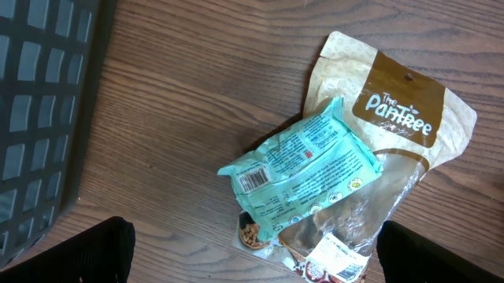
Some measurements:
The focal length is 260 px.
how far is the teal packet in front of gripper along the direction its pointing approx. 11.4 cm
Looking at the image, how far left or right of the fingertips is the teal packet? 5.2 cm right
